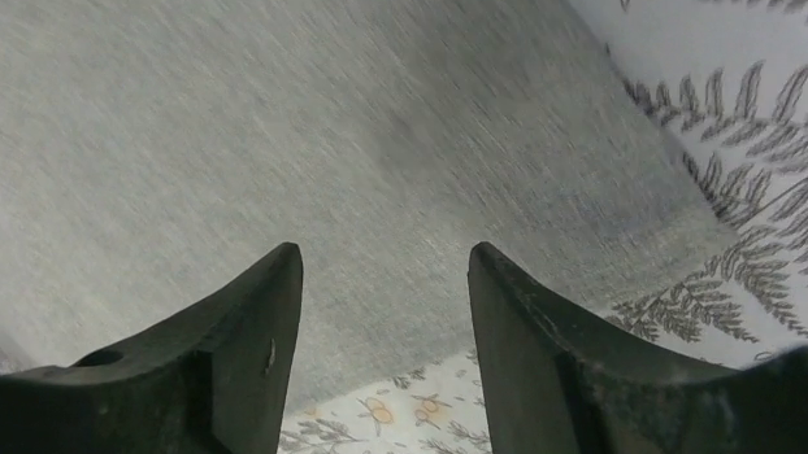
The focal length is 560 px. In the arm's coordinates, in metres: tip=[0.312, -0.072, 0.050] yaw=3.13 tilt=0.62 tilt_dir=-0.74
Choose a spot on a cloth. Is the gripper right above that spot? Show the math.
Cloth: pixel (279, 60)
Going straight down, the gripper lands at: (448, 185)
Error right in the image: about -0.063 m
Error up in the image: about 0.034 m
Image right, in the arm's axes = (cos(yaw), sin(yaw)) = (cos(3.13), sin(3.13)) = (-1.000, 0.012)
Image up, in the arm's axes = (-sin(yaw), cos(yaw)) = (-0.012, -1.000)
Move = error right * image right + error up * image up = -0.063 * (-1.000, 0.012) + 0.034 * (-0.012, -1.000) = (0.063, -0.035) m
Target = tip + move = (0.312, -0.072) + (0.063, -0.035) = (0.375, -0.107) m
Distance to move = sqrt(0.063^2 + (-0.035)^2) = 0.072 m
Lined up (within 0.02 m)? 0.072 >= 0.02, so no
